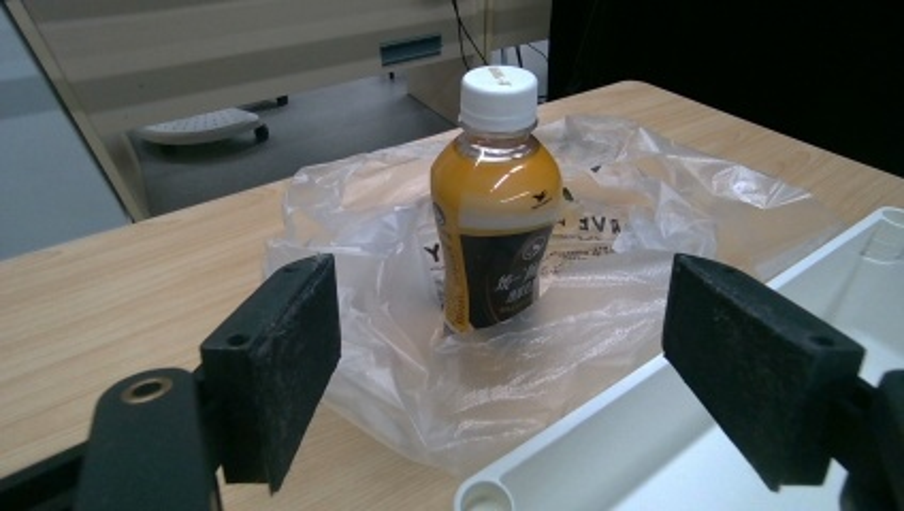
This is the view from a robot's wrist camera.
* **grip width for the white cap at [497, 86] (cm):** 2.8
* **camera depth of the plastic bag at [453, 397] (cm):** 16.8
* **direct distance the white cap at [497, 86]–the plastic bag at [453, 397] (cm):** 11.6
